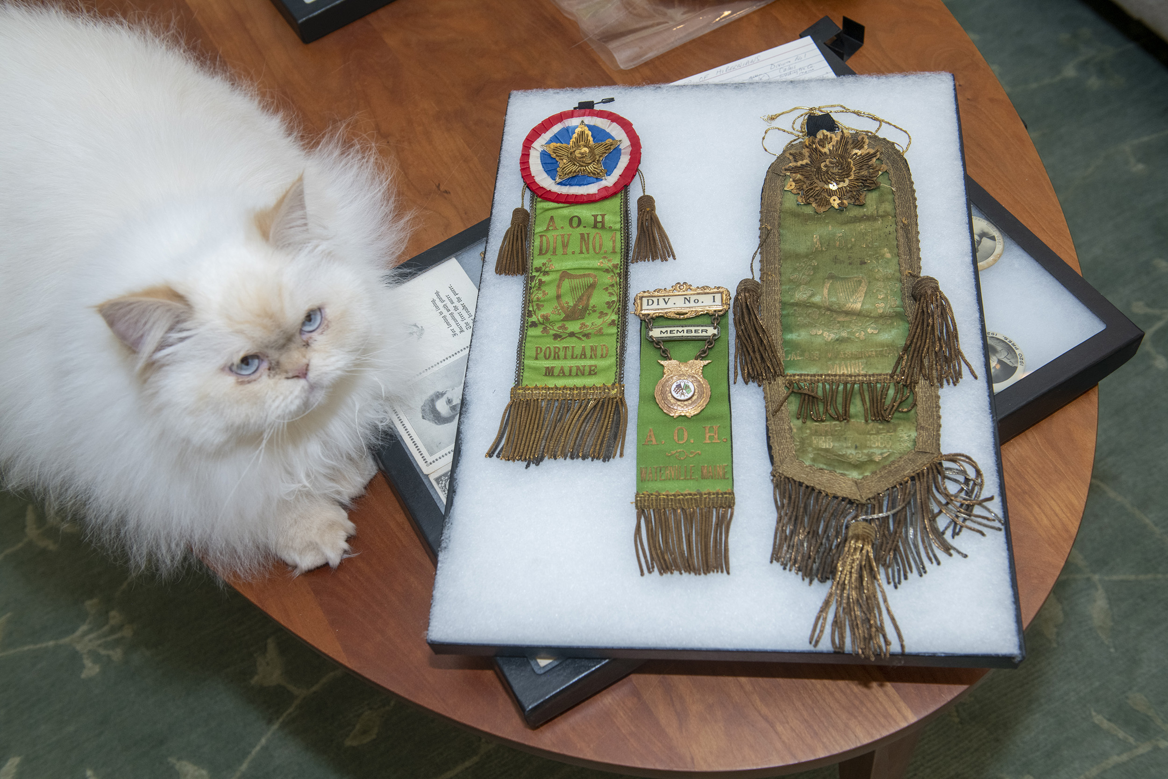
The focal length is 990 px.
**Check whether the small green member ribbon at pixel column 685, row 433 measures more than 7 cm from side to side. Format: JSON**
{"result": false}

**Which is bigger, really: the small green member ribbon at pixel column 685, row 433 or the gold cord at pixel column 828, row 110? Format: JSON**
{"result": "small green member ribbon"}

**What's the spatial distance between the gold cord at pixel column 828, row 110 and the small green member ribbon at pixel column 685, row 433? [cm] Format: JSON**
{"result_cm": 26.2}

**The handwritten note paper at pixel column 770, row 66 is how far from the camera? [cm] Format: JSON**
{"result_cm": 72.5}

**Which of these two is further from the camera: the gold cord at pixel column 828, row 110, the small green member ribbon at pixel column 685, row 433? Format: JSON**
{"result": "gold cord"}

